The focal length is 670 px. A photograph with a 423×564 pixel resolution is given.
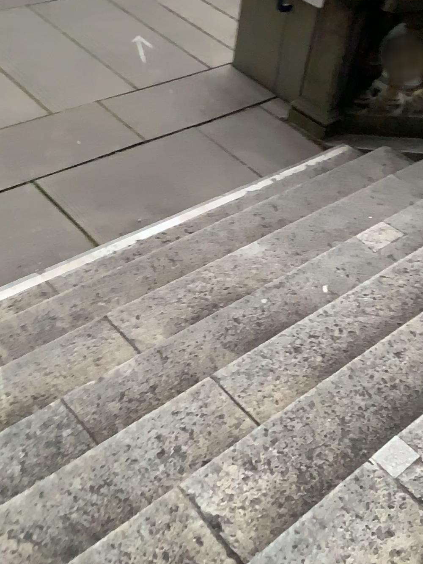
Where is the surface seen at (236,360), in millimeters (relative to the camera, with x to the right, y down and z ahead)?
(93, 286, 2484)

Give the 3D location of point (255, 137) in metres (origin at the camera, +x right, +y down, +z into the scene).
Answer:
(0.32, -1.05, 4.85)

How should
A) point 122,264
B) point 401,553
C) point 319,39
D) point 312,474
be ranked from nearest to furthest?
1. point 401,553
2. point 312,474
3. point 122,264
4. point 319,39

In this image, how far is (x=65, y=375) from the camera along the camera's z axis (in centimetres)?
260

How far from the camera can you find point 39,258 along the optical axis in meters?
3.67

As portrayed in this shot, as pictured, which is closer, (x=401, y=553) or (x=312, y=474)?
(x=401, y=553)

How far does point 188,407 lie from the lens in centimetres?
223

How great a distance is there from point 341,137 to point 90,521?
3554mm

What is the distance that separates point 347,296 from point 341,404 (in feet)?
2.30

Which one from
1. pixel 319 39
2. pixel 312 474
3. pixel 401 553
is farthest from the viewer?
pixel 319 39

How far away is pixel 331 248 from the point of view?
330cm

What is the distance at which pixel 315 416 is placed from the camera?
2.09 m

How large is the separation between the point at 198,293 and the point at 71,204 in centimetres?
138

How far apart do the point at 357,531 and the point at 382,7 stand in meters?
3.62

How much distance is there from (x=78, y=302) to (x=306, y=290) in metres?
1.05

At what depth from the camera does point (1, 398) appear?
8.29ft

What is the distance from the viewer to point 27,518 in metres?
1.90

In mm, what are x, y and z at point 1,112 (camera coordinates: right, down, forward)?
(-1457, -1178, 4652)

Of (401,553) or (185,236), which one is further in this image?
(185,236)

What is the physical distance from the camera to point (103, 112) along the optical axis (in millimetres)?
4823

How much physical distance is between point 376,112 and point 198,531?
12.0 ft

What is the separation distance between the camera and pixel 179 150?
4.62 m
